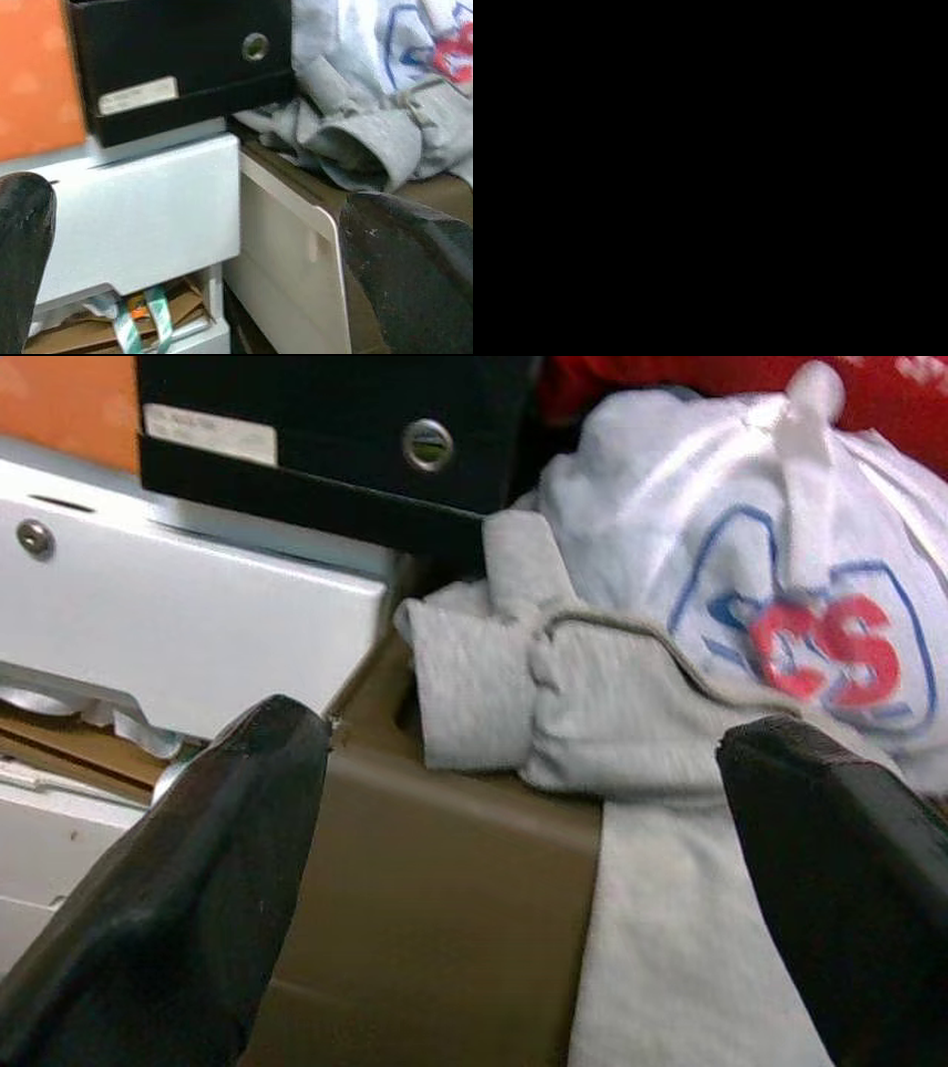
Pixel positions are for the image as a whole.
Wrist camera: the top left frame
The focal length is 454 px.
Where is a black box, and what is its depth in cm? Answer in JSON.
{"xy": [177, 43], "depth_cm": 37.1}
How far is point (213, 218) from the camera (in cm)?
46.9
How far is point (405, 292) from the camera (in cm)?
7.8
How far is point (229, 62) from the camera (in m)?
0.394
